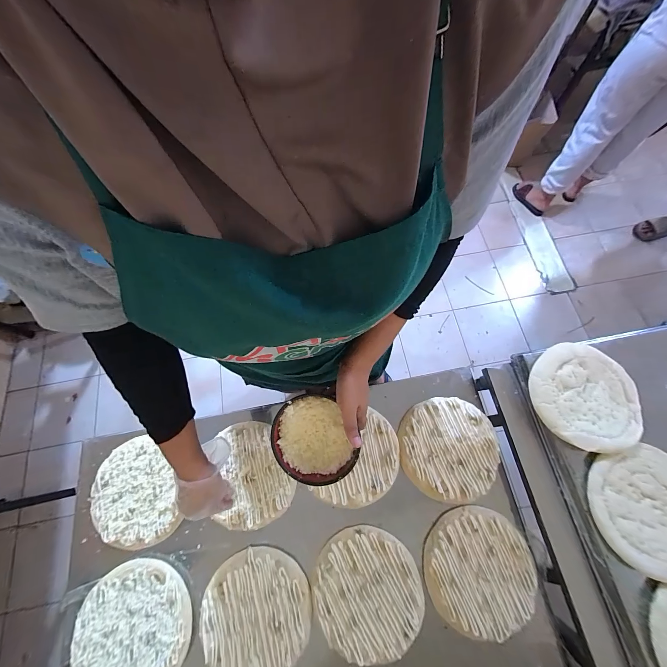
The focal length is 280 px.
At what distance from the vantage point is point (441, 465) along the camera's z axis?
22.36 inches

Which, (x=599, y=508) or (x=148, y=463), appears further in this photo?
(x=148, y=463)

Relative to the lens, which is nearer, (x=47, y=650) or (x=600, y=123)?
(x=47, y=650)

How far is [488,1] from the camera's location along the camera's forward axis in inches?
5.09

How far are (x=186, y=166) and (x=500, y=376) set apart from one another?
677 mm

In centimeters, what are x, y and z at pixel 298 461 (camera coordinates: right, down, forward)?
(-5.7, 21.3, 46.6)

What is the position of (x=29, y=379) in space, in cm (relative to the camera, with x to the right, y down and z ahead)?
(-151.1, 22.8, 139.3)

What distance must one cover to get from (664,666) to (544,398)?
0.413m

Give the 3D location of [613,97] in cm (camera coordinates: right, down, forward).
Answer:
(115.5, -97.5, 115.8)

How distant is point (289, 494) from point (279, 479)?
36 mm

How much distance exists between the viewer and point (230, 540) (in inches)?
22.02

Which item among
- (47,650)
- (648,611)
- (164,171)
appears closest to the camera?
(164,171)

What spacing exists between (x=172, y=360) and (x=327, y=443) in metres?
0.275

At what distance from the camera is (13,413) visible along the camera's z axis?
4.374 feet

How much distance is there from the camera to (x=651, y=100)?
1.138 meters

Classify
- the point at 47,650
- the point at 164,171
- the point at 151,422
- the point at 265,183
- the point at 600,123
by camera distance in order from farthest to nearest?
the point at 600,123 > the point at 47,650 > the point at 151,422 > the point at 265,183 > the point at 164,171

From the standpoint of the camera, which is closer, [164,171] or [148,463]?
[164,171]

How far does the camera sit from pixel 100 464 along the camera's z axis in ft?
1.960

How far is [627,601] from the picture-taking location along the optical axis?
456 mm

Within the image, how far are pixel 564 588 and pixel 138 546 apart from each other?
798 millimetres

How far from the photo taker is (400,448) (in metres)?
0.589

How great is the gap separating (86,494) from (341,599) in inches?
21.62

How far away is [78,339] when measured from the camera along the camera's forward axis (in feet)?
4.727
